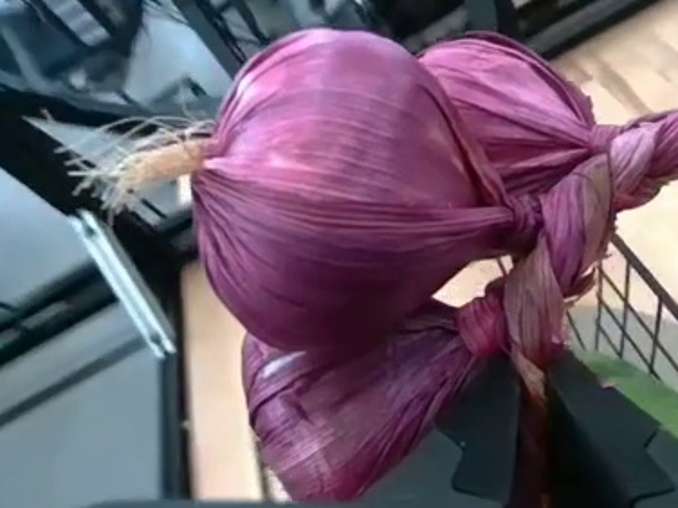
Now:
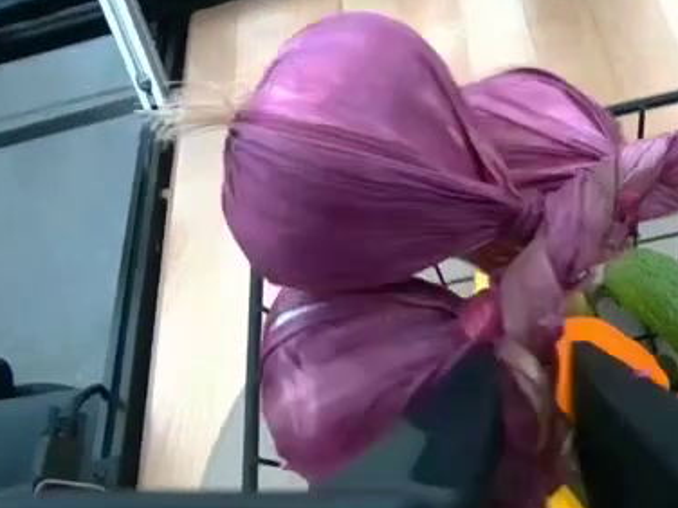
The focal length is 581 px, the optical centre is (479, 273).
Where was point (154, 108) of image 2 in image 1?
[166, 354]
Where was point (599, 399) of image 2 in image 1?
on the gripper
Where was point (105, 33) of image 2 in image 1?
[114, 300]
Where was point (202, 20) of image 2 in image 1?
[192, 270]
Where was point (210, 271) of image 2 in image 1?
[237, 479]
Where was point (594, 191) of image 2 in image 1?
moved
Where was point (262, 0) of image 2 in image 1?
hidden
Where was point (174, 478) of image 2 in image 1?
out of view
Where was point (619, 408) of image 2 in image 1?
on the gripper
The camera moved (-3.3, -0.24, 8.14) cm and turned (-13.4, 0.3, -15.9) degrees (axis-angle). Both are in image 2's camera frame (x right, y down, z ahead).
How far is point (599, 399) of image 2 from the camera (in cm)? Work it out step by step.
In image 1: it moves with the camera, so can't triangulate
Estimated depth ≈ 8.5 cm
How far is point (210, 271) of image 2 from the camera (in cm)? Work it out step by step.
In image 1: (237, 479)
Lens distortion: small
Corrected for the turn = (237, 479) rotated by (13.4, -0.3, 15.9) degrees = (216, 267)
Shift in x = 216 - 210 = 6 px, too small to triangulate
Estimated depth ≈ 39.6 cm
